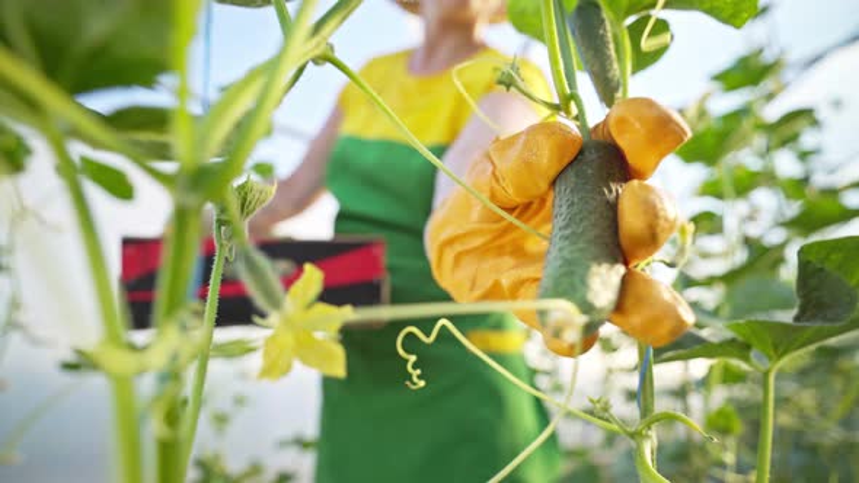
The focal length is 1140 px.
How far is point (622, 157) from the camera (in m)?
0.60
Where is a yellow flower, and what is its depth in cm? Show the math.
Location: (305, 330)
Opposite edges: (286, 374), (319, 269)
Apparent size = √((319 − 286)² + (374 − 269)²) = 110 px
True size ≈ 4.7 cm
Distance from the camera = focal length × true size ÷ apparent size = 1140 × 4.7 ÷ 110 = 48.7 cm
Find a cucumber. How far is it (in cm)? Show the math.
Location: (587, 233)
Opposite edges: (586, 330), (594, 141)
Apparent size = √((594 − 586)² + (330 − 141)²) = 189 px
True size ≈ 8.9 cm
Distance from the camera = focal length × true size ÷ apparent size = 1140 × 8.9 ÷ 189 = 53.7 cm
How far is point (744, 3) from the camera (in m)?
0.72
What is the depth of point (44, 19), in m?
0.40
